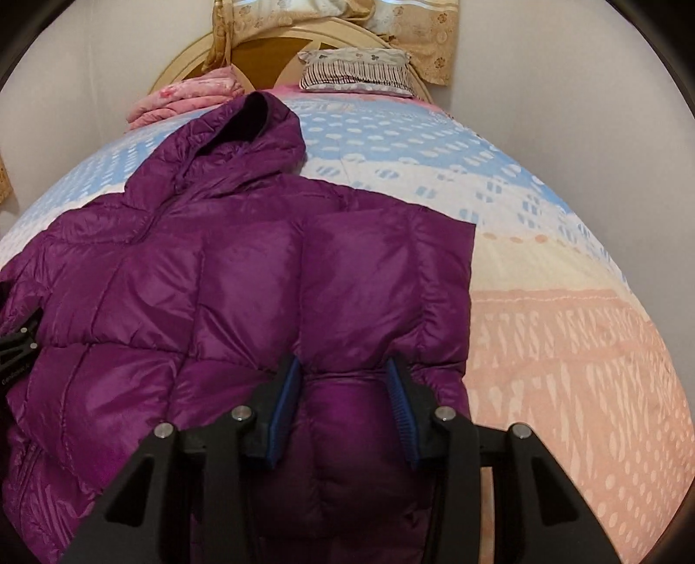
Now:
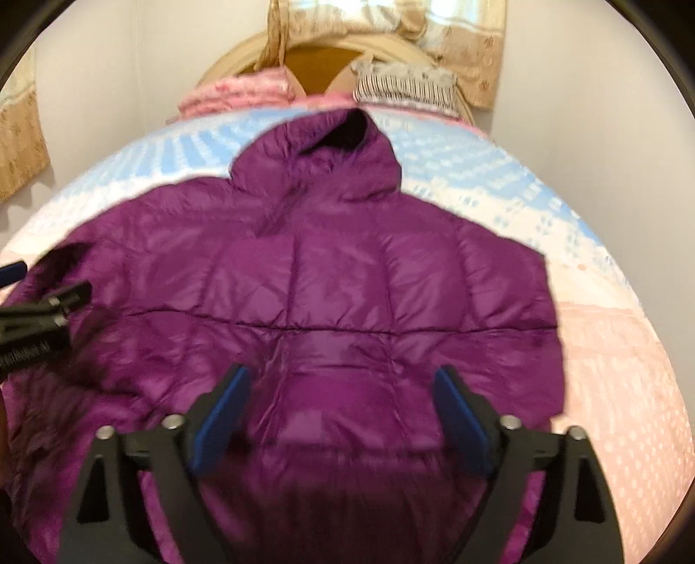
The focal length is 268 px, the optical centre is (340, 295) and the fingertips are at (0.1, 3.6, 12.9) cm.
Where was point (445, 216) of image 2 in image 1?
[332, 194]
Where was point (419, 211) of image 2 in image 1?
[294, 193]
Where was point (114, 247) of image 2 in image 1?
[27, 282]
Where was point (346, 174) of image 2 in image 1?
[231, 166]
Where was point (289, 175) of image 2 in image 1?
[174, 180]
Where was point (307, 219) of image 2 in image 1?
[165, 226]
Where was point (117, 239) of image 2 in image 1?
[30, 274]
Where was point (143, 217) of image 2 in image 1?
[49, 248]
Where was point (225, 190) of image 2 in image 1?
[114, 207]
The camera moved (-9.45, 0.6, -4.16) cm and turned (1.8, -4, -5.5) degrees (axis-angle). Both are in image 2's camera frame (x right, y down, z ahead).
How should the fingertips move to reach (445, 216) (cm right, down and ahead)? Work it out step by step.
Same point in image 1: (332, 194)
Lens distortion: too large to triangulate
Depth by eye ~ 24.1 cm
Right of the camera ~ 10.4 cm
Down from the camera ~ -7.8 cm
From the fingertips = (right, down, depth) - fingertips = (10.4, -7.8, 24.1) - (0.1, 3.6, 12.9) = (10.3, -11.4, 11.2) cm
Would closing now pinch that exact spot? no
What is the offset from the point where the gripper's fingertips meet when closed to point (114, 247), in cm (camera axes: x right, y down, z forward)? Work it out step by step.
Same point in image 1: (27, 282)
Lens distortion: too large to triangulate
Depth by eye ~ 18.8 cm
Right of the camera ~ -22.0 cm
Down from the camera ~ -4.7 cm
From the fingertips = (right, down, depth) - fingertips = (-22.0, -4.7, 18.8) - (0.1, 3.6, 12.9) = (-22.1, -8.3, 5.9) cm
Would closing now pinch that exact spot? no
